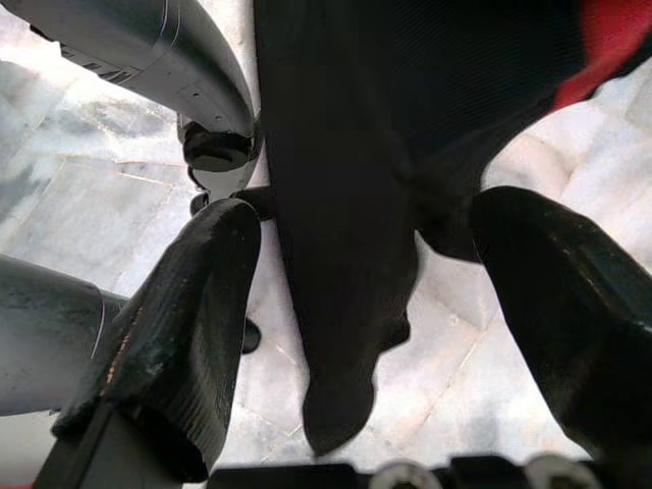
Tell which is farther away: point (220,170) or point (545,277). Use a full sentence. Of point (220,170) and point (545,277), the one with the larger depth is point (220,170).
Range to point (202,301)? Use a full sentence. The z-distance from the camera to point (202,301) is 2.5 in.
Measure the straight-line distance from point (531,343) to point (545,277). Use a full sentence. As the crow flies, point (531,343) to point (545,277) is 0.6 in.
